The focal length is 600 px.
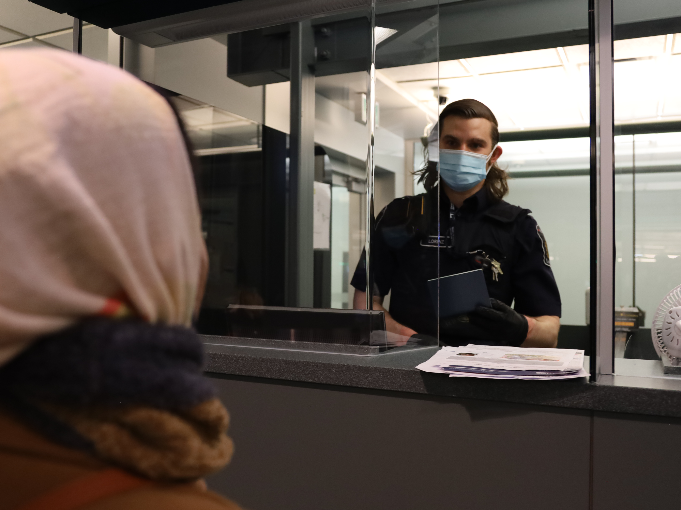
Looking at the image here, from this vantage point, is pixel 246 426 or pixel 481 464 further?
pixel 246 426

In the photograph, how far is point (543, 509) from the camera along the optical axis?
1255 mm

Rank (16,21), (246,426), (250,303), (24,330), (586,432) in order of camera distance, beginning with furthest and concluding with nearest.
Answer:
1. (16,21)
2. (250,303)
3. (246,426)
4. (586,432)
5. (24,330)

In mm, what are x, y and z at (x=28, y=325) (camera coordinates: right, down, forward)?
(-187, 42, 360)

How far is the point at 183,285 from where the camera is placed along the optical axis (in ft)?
1.43

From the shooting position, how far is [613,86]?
4.41 ft

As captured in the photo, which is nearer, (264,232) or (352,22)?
(352,22)

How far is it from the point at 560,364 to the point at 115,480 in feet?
3.61

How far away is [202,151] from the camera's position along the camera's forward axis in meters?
2.70

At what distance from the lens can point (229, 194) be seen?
3494mm

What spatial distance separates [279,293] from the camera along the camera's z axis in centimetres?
302

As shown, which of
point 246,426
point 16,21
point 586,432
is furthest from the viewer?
point 16,21

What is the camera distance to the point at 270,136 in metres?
3.28

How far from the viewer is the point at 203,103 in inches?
118

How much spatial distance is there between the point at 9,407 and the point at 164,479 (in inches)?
4.4

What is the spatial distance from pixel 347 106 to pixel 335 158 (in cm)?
26

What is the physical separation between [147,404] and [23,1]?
448 centimetres

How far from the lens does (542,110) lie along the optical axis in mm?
5436

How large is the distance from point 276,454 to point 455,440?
0.45 meters

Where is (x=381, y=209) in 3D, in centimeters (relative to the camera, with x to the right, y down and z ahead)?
(12, -13, 177)

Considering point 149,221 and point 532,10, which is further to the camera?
point 532,10

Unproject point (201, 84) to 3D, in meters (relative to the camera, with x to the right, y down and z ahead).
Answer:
(-0.64, -0.78, 2.75)

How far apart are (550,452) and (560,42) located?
294 centimetres
